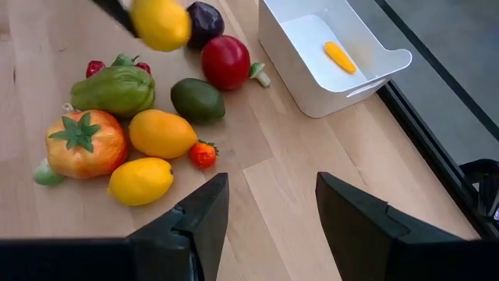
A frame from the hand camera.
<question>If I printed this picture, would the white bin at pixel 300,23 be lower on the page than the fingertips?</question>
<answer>No.</answer>
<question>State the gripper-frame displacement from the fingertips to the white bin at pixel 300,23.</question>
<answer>Right 7.6 cm, up 9.1 cm, forward 37.7 cm.</answer>
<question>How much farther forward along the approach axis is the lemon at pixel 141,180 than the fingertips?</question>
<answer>13.9 cm.</answer>
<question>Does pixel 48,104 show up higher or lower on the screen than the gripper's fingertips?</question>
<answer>Higher.</answer>
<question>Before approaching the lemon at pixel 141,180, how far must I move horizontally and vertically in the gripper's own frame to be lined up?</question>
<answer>Left 12.3 cm, down 7.7 cm.</answer>
